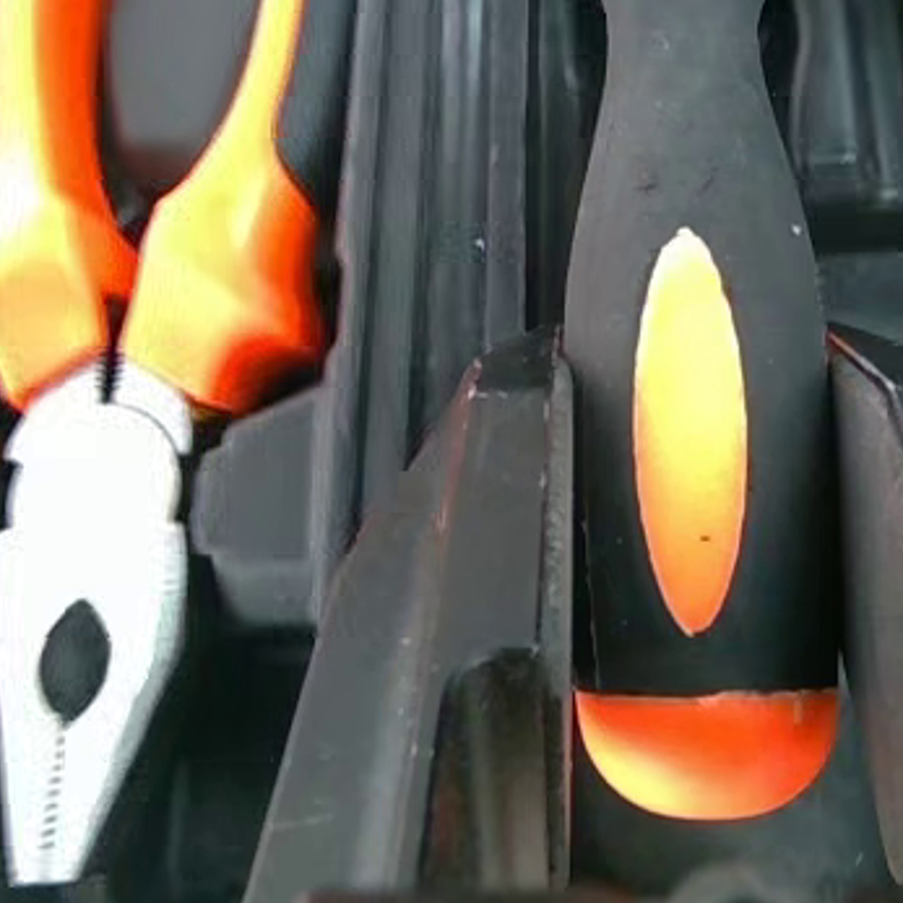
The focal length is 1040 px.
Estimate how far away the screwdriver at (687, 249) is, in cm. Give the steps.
Physical size ≈ 1.9 cm
Edges: (570, 254), (809, 245)
Size in pixels = √((809 - 570)² + (254 - 245)²) = 239 px
Depth = focal length × physical size / size in pixels = 1040 × 1.9 / 239 = 8.3 cm
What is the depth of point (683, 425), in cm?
7.6
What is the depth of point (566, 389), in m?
0.077
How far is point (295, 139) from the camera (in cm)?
11.6
